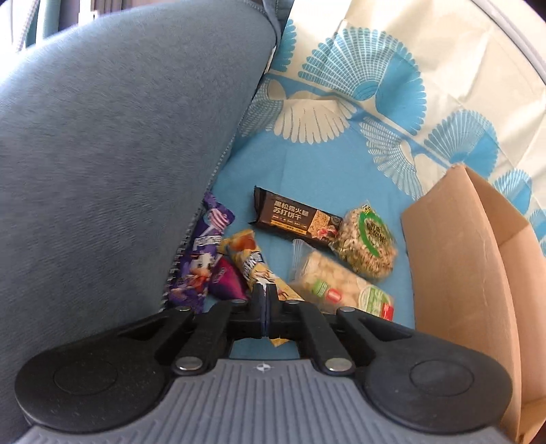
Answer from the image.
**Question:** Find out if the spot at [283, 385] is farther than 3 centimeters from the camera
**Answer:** Yes

